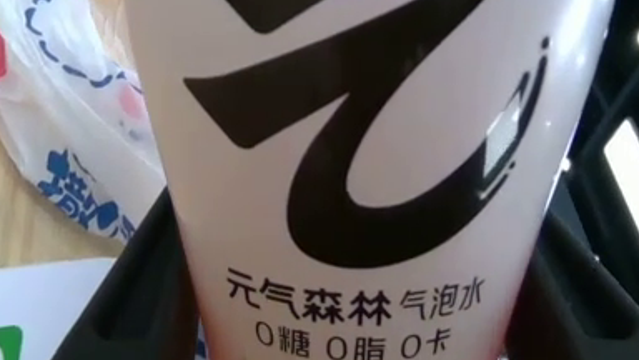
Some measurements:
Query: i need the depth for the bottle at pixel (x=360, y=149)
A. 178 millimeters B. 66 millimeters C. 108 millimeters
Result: B. 66 millimeters
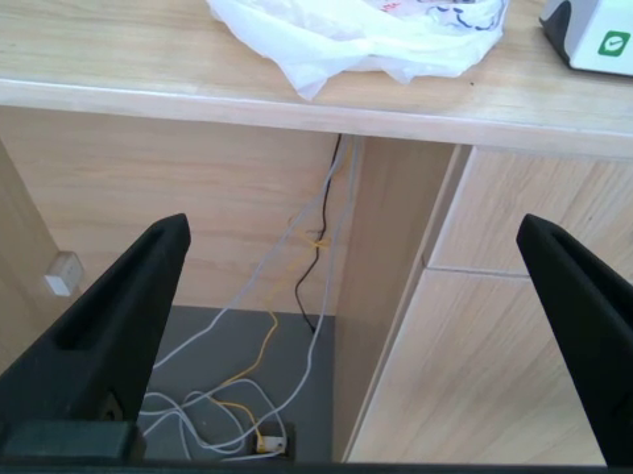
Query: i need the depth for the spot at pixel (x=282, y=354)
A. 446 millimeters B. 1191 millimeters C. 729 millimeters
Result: B. 1191 millimeters
